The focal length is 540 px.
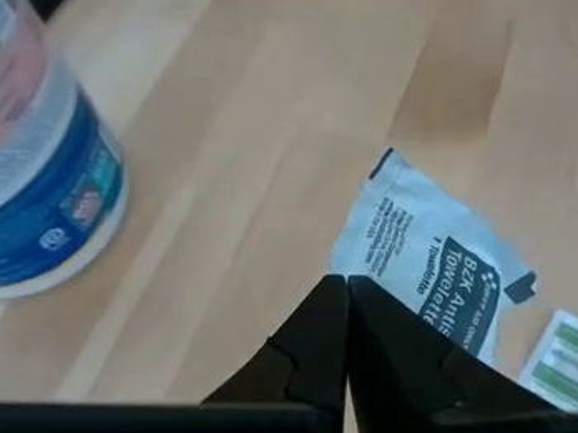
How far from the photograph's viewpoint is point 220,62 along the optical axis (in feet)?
1.044

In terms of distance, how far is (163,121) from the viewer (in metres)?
0.301

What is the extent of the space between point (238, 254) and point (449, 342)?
0.610 ft

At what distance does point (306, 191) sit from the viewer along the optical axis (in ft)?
0.879

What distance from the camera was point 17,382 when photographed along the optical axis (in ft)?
0.779

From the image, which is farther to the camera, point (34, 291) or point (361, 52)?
point (361, 52)

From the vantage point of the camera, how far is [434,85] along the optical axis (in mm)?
291

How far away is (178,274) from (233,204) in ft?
0.143

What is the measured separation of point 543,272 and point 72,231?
0.683 ft

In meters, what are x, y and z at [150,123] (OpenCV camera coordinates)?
(-0.077, -0.052, 0.301)

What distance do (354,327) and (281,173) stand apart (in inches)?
7.55

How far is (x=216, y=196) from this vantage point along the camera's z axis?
0.272 meters

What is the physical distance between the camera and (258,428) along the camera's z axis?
34 mm

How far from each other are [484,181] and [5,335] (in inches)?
9.32

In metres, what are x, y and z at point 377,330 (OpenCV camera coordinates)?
(0.013, 0.017, 0.080)

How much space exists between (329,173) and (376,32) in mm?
103

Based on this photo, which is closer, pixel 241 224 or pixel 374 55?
pixel 241 224

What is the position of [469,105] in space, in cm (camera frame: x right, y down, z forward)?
(9.5, -5.9, 28.2)

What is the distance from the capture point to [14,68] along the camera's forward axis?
18.3 cm

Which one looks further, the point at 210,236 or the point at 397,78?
the point at 397,78

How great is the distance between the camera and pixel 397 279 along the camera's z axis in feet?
0.426

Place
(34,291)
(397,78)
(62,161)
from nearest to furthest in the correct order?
(62,161) < (34,291) < (397,78)

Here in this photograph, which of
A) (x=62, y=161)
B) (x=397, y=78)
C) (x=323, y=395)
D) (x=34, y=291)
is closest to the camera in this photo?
(x=323, y=395)
